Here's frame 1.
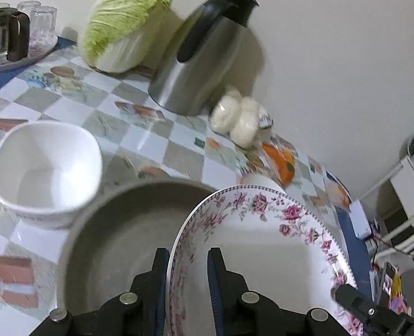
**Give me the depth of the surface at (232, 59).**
Somewhere near 41 cm.

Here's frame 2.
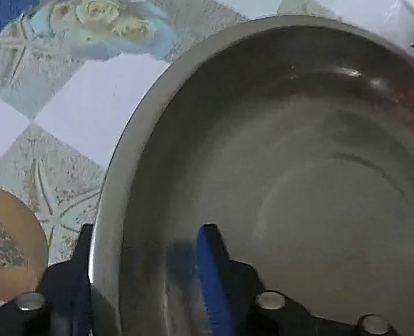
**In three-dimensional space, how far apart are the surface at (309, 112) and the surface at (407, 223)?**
Close to 8 cm.

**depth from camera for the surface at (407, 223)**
Looks like 17 cm.

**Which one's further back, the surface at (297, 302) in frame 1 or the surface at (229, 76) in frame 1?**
My answer is the surface at (229, 76) in frame 1.

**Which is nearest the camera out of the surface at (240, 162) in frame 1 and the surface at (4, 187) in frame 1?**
The surface at (4, 187) in frame 1, it seems.

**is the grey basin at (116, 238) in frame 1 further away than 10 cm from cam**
Yes

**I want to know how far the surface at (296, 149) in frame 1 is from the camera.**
The surface at (296, 149) in frame 1 sits about 64 cm away.

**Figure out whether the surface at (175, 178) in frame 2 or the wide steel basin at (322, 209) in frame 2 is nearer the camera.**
That's the surface at (175, 178) in frame 2.

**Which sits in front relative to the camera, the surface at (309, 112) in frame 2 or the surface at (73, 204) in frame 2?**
The surface at (73, 204) in frame 2 sits closer.

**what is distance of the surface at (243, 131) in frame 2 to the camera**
That's 16 cm.

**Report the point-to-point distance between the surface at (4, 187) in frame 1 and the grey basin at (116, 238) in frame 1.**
I'd say 12 cm.

